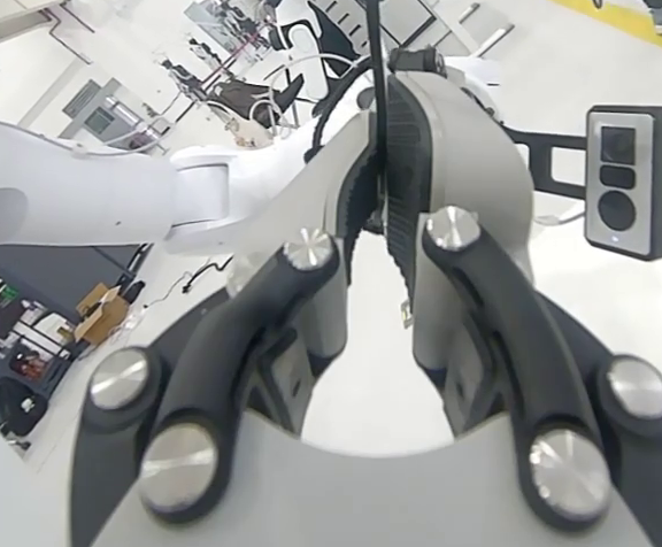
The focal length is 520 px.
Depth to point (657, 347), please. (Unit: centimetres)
48.4 cm
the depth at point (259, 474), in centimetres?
7.1 cm
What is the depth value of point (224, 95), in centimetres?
357.4 cm
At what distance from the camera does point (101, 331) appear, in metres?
4.685 m
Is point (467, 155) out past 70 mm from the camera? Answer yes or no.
yes
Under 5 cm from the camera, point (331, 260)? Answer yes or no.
no
